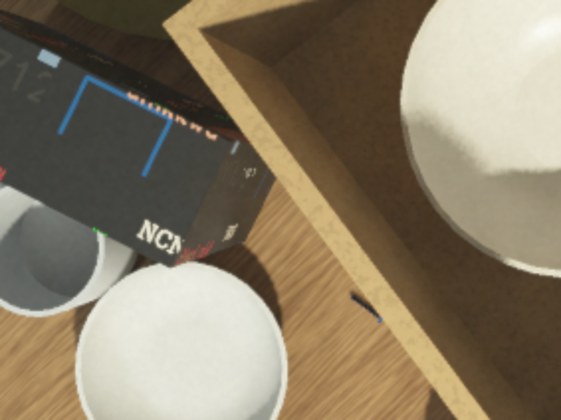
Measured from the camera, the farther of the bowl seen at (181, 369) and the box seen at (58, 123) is the bowl.
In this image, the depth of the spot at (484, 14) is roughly 66.5 cm.
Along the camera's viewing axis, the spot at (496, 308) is 73.7 cm out.
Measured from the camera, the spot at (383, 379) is 75.0 cm away.
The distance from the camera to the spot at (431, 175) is 65.2 cm.
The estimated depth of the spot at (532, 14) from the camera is 67.1 cm.
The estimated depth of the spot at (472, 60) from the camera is 67.6 cm.
